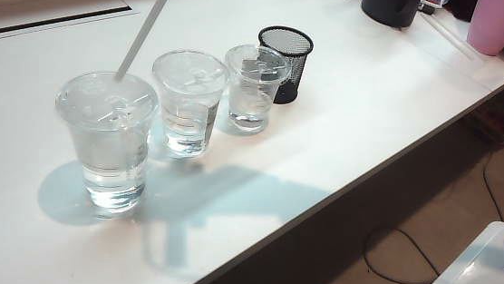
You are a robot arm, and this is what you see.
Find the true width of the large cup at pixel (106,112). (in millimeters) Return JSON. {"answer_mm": 78}
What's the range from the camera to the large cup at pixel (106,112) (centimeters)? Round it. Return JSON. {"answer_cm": 41}
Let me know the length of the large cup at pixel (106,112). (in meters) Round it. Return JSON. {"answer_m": 0.15}
